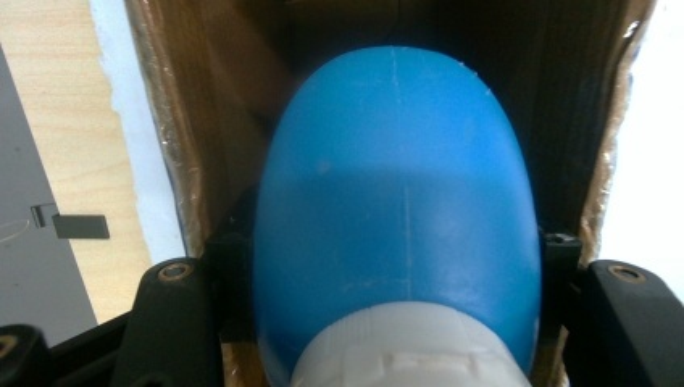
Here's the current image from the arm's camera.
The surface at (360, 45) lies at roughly 21.7 centimetres from the camera.
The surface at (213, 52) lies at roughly 9.7 centimetres from the camera.
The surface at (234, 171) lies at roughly 9.1 centimetres from the camera.
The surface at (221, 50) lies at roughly 10.3 centimetres from the camera.
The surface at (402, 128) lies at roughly 7.1 centimetres from the camera.
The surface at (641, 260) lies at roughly 25.8 centimetres from the camera.
